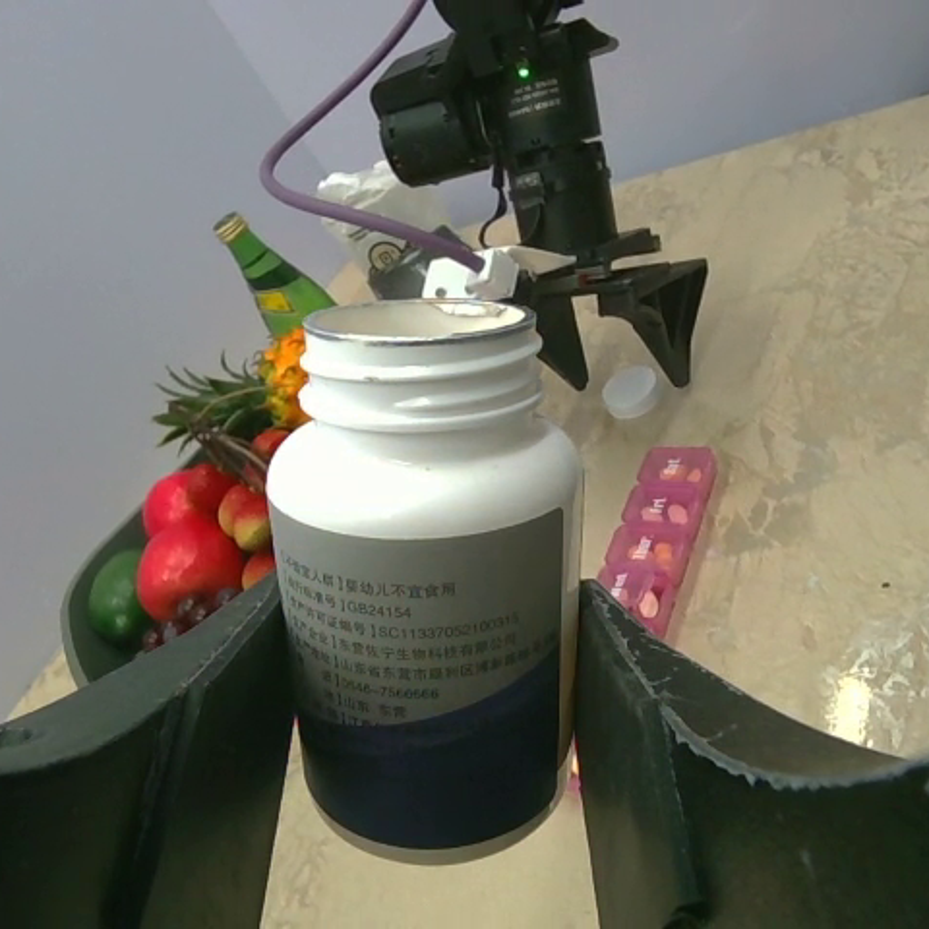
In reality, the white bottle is 4.6 cm wide.
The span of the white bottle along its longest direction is 8.7 cm.
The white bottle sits 10.2 cm from the camera.
